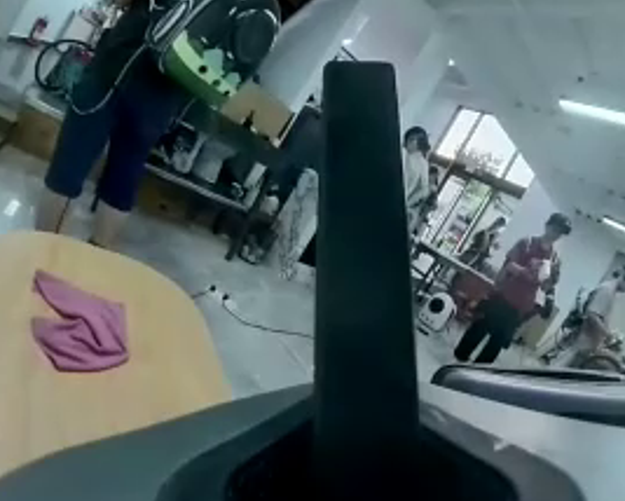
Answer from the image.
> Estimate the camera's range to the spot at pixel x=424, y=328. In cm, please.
360.3
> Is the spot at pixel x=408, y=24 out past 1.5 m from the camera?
yes
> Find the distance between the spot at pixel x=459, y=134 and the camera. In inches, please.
178.4
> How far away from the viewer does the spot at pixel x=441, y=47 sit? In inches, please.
115.0
